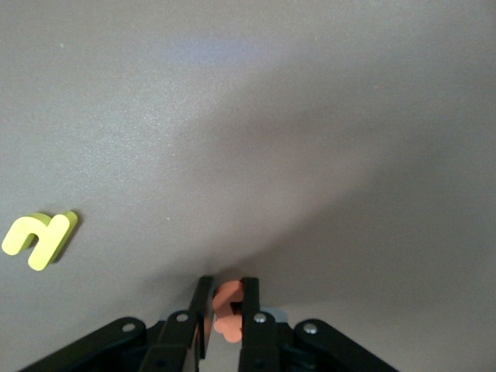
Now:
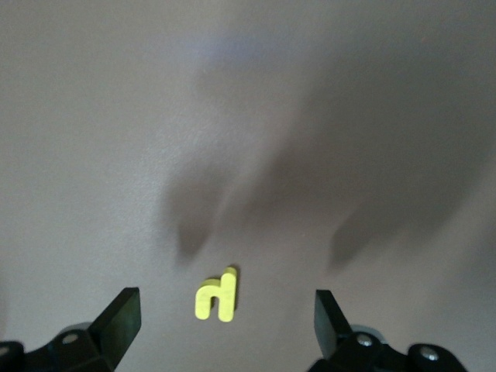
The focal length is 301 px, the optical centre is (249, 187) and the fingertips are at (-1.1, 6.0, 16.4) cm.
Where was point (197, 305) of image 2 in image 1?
[8, 235]
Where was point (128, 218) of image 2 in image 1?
out of view
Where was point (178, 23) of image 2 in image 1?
out of view
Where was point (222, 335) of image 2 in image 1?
[22, 284]
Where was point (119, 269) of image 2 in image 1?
out of view
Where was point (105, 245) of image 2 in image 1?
out of view
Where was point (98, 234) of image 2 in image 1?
out of view
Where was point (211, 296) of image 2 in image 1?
[31, 232]
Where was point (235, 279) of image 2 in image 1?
[69, 226]
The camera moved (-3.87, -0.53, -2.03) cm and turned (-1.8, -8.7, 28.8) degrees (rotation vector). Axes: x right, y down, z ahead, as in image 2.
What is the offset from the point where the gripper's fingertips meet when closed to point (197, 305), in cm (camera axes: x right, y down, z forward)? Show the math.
Match in image 1: (8, 235)
Lens distortion: small
Without the rotation = (8, 235) rotated by (1.8, 8.7, -28.8) degrees = (119, 310)
Parallax in x = 119 - 197 = -78 px
Pixels from centre = 119 - 249 = -130 px
Depth = (focal length * move right - pixels from centre * move ahead) / parallax = (301 * (-3.87) - (-130) * (-2.03)) / (-78) = (-1164.87 - 263.9) / (-78) = -1428.77 / (-78) = 18.3 cm
Right of the camera = (x - centre x) * depth / focal length = (197 - 249) * 18.3 / 301 = -3.2 cm
Down from the camera = (y - centre y) * depth / focal length = (305 - 187) * 18.3 / 301 = 7.2 cm
Offset = (right, down, depth) - fingertips = (-3.2, 7.2, 18.3) - (-1.1, 6.0, 16.4) = (-2.1, 1.2, 1.9) cm
Is that point where the fingertips would close? no
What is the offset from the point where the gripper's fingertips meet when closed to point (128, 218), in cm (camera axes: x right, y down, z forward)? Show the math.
Match in image 1: out of view, so can't triangulate
Depth by eye: about 17.9 cm
Right of the camera = (x - centre x) * depth / focal length = (128 - 249) * 17.9 / 301 = -7.2 cm
Down from the camera = (y - centre y) * depth / focal length = (218 - 187) * 17.9 / 301 = 1.8 cm
Offset = (right, down, depth) - fingertips = (-7.2, 1.8, 17.9) - (-1.1, 6.0, 16.4) = (-6.1, -4.2, 1.5) cm
Is that point where the fingertips would close? no
